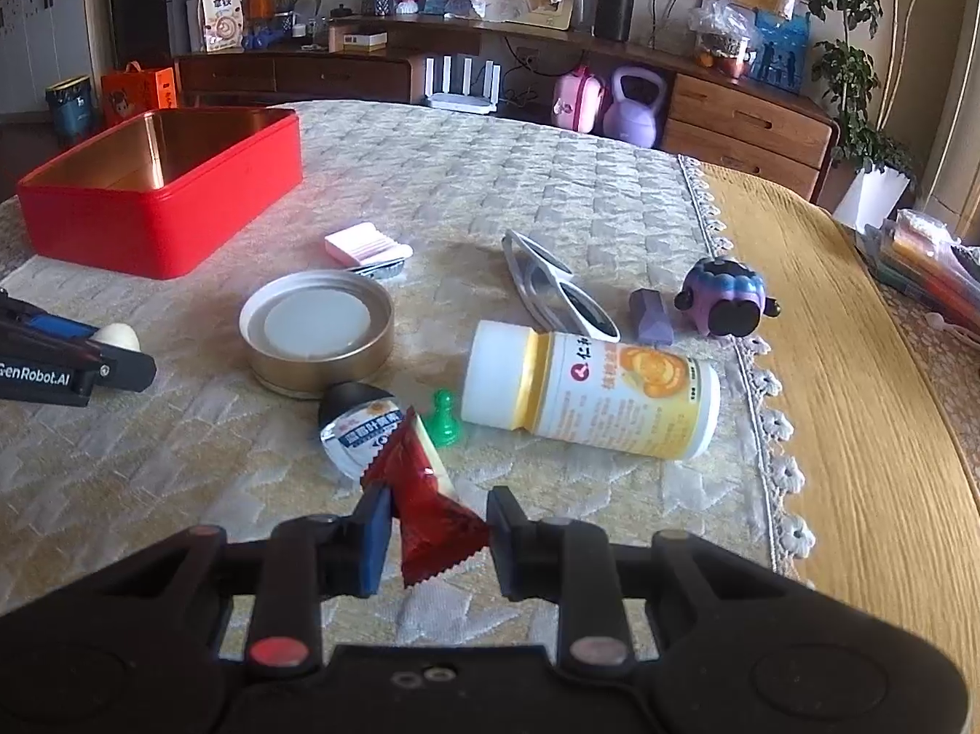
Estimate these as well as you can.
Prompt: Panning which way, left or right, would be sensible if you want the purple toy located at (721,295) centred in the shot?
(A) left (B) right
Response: (B) right

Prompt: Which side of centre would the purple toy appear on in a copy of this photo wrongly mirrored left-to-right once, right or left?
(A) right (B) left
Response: (B) left

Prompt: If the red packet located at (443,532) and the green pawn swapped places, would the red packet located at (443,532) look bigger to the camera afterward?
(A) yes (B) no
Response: (B) no

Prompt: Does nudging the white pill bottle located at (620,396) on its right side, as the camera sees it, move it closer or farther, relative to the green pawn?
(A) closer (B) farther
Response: (A) closer

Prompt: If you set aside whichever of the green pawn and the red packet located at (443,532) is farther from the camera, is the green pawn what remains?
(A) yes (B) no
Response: (B) no

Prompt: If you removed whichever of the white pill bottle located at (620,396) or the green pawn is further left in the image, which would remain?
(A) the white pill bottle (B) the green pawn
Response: (A) the white pill bottle

